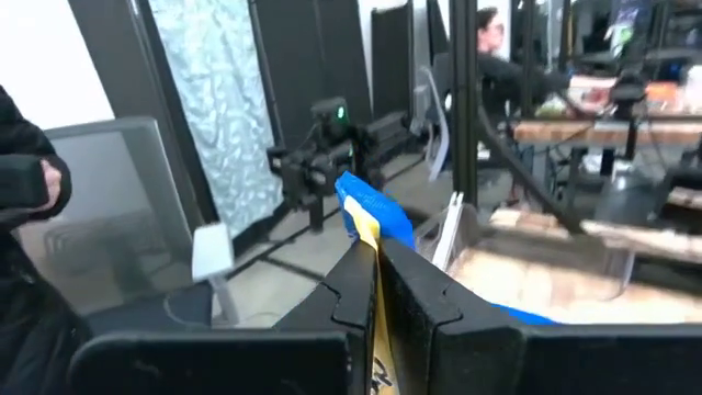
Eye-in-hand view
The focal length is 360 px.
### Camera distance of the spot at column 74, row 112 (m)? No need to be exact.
2.1

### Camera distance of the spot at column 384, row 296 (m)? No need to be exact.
0.1

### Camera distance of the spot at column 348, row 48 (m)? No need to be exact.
3.4

